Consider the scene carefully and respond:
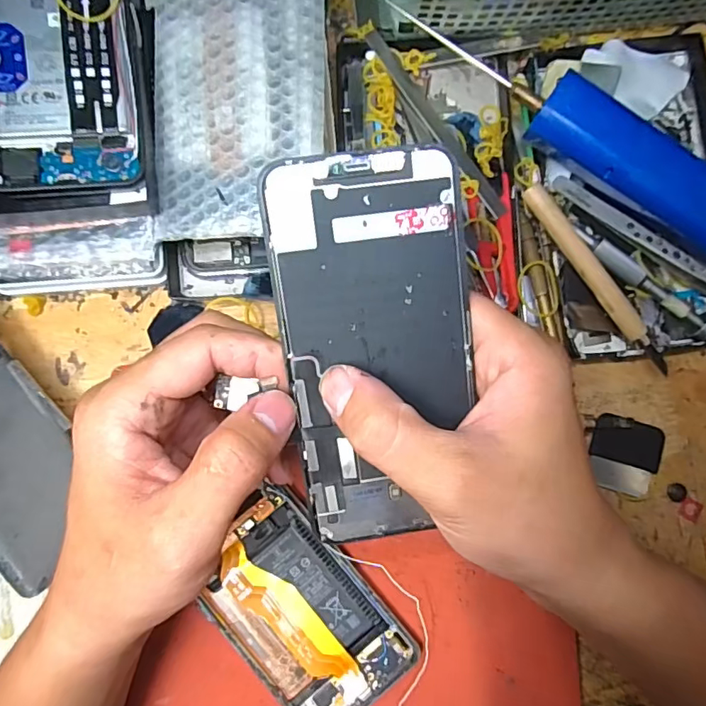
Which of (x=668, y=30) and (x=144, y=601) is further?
(x=668, y=30)

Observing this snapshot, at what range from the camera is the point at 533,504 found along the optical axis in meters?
0.166

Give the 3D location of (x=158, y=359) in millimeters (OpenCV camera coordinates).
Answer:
(-68, 3, 181)

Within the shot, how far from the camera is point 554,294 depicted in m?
0.286

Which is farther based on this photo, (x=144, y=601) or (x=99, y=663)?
(x=99, y=663)

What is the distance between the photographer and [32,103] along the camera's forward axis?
0.846ft

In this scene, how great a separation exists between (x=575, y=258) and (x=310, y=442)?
0.590 feet

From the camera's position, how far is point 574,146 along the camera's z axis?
26.3 cm

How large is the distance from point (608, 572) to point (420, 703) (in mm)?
151

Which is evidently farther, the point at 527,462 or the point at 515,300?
the point at 515,300

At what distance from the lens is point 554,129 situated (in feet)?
0.860

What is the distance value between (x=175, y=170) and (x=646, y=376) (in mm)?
281

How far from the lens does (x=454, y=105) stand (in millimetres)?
308

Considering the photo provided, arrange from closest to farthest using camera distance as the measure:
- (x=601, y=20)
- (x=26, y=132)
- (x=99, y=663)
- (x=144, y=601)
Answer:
(x=144, y=601)
(x=99, y=663)
(x=26, y=132)
(x=601, y=20)

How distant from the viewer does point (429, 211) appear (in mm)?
186

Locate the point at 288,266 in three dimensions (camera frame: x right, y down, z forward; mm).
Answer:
(-23, -30, 185)

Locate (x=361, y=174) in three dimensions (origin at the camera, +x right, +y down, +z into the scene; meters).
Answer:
(0.003, -0.062, 0.184)

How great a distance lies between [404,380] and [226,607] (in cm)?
16.5

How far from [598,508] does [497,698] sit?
15.8cm

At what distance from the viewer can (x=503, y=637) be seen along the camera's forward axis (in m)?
0.266

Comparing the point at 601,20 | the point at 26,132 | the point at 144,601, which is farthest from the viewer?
the point at 601,20

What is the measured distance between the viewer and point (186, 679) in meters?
0.269

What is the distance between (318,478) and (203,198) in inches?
6.12
